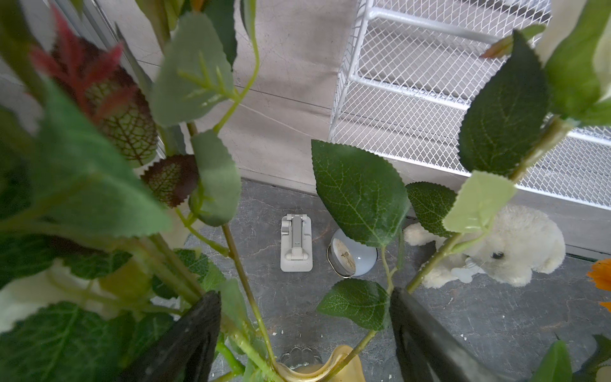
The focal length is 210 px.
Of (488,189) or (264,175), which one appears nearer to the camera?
(488,189)

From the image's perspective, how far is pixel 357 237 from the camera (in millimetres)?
114

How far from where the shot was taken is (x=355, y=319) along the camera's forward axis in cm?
12.7

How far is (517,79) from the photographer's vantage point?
0.08m

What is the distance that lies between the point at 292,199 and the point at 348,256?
17.9 cm

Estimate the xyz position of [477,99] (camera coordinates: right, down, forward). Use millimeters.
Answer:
(80, -36, 99)

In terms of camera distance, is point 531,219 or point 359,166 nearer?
point 359,166

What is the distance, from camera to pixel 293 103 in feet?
1.14

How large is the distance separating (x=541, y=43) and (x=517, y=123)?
26 millimetres

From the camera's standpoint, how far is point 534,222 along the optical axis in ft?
0.98

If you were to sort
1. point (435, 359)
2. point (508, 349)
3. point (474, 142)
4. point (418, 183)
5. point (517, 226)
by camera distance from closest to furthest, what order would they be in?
point (435, 359)
point (474, 142)
point (418, 183)
point (517, 226)
point (508, 349)

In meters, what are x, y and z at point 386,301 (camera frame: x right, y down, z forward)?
(0.045, 0.062, 0.119)

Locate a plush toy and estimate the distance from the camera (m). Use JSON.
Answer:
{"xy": [502, 252], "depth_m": 0.307}

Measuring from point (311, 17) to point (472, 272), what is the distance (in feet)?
1.52

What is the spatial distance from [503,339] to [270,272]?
1.577ft

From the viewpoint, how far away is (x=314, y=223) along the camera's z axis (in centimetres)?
48.5

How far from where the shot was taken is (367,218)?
113 mm

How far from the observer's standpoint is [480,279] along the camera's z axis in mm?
473

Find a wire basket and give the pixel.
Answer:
(430, 66)
